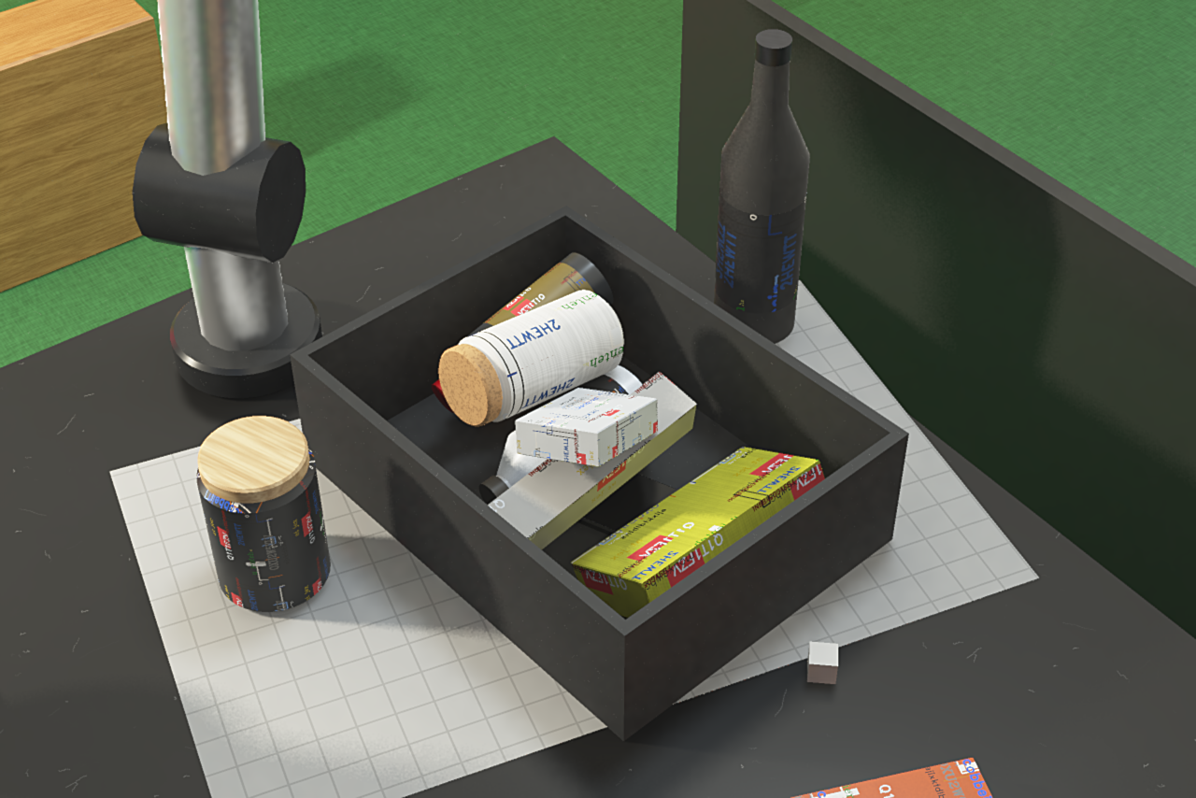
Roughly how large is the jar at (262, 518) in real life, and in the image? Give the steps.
Physical size ~ 15.4 cm
Endpoints: (247, 418), (277, 610)
Size in the image = sqrt((277 - 247)**2 + (610 - 418)**2) = 194 px
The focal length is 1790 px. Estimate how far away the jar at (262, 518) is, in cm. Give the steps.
Depth = focal length * physical size / size in the image = 1790 * 15.4 / 194 = 142.1 cm
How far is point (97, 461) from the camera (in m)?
1.540
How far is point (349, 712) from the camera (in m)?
1.341
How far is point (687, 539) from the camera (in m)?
1.366
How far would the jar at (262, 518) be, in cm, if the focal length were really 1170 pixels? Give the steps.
Depth = focal length * physical size / size in the image = 1170 * 15.4 / 194 = 92.9 cm
